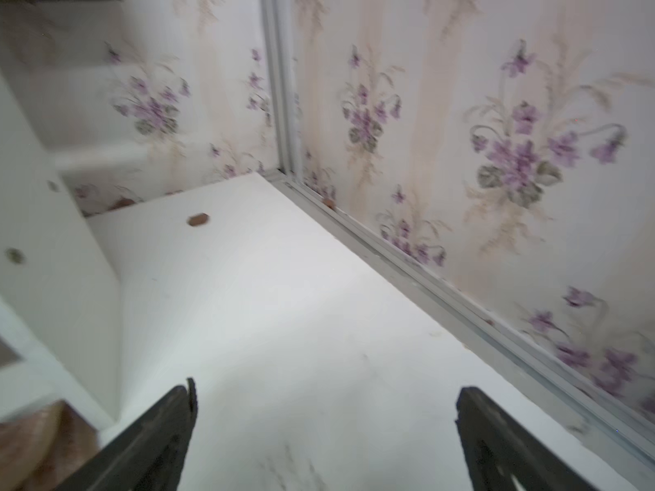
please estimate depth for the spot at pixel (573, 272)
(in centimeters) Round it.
Roughly 26 centimeters.
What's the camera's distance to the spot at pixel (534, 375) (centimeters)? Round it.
24 centimeters, roughly.
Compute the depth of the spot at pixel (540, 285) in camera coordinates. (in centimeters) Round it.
Estimated at 28 centimeters.
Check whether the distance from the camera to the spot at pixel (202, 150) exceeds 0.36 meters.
yes
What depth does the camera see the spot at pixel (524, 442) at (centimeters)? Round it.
7 centimeters, roughly.
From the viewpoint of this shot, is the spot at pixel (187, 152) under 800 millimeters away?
yes
